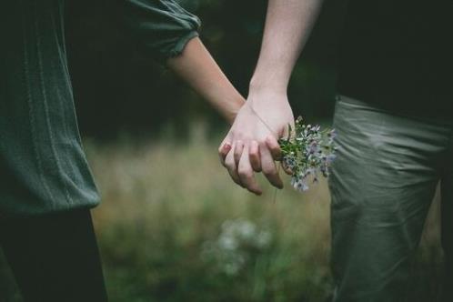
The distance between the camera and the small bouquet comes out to 47.7 in.
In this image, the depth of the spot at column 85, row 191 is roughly 42.8 in.
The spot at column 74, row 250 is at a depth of 43.1 in.
